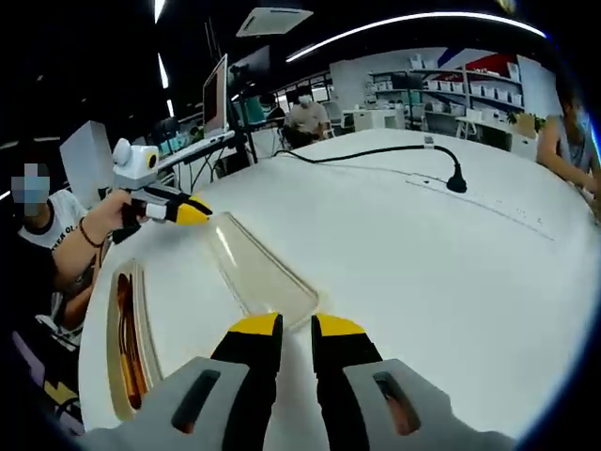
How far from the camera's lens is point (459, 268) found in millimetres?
130

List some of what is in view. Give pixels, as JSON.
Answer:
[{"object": "cutlery case", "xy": [127, 343]}]

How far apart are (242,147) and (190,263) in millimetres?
578

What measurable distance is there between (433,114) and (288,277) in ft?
16.526

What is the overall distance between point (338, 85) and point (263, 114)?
4.354 metres

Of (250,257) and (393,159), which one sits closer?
(250,257)

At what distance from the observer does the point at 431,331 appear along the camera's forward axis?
0.098 meters

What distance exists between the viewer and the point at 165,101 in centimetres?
337.4

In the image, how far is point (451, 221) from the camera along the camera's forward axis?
0.184 m

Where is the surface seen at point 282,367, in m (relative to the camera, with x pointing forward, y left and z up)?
(0.104, 0.011, -0.093)

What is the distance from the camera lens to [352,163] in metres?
0.416

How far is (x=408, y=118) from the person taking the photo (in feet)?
10.231

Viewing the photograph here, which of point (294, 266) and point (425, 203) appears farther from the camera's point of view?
point (425, 203)

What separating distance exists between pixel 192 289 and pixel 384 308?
0.185 m

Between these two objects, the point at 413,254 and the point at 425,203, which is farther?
the point at 425,203

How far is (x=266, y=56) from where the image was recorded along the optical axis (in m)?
1.229

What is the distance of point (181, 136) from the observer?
322.9 cm

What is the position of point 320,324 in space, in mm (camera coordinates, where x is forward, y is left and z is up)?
(92, -11, -51)
